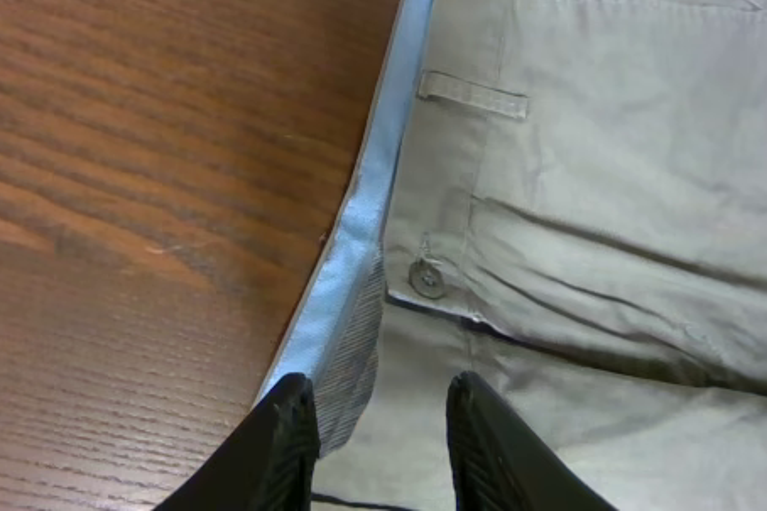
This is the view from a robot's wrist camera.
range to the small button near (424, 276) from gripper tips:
14cm
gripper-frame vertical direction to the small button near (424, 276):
down
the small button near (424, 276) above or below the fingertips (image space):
above
